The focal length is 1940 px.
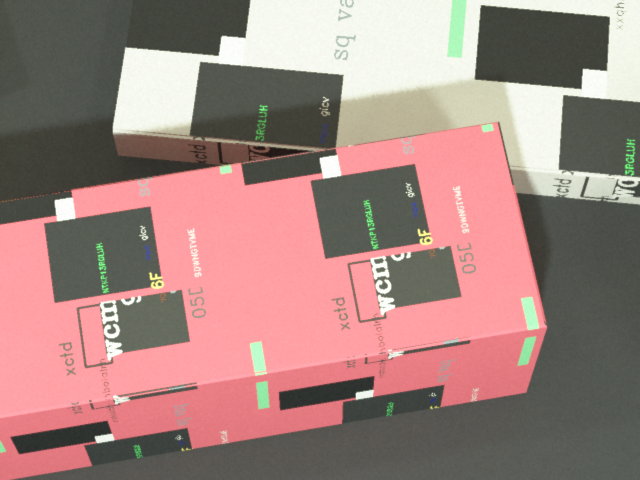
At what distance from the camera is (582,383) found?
681 millimetres

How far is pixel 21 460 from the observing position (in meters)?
0.65

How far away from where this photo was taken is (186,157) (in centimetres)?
71.0

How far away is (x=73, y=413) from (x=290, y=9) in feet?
0.61

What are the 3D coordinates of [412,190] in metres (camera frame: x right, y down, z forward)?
(0.030, -0.016, 0.633)

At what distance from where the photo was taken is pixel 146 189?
63.3 cm

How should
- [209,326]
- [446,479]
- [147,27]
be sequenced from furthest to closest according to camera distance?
[147,27] → [446,479] → [209,326]

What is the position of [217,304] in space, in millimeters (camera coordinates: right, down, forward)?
(-33, 21, 618)

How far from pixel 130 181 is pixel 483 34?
0.15m

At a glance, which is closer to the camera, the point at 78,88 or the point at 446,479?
the point at 446,479

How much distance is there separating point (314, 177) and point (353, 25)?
0.10 m

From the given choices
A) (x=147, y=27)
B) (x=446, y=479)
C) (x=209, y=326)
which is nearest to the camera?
(x=209, y=326)

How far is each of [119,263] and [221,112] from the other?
0.315 feet

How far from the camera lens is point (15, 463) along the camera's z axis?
651mm

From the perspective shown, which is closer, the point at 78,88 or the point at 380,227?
the point at 380,227

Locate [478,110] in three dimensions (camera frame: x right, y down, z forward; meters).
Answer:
(0.057, -0.047, 0.698)

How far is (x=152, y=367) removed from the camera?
2.002ft

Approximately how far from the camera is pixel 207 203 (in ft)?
2.07

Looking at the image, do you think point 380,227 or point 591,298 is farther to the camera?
point 591,298

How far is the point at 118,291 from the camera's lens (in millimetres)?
620

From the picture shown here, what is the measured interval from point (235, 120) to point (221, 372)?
0.12 m

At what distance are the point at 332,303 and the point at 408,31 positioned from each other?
136mm

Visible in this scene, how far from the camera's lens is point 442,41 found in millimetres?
709
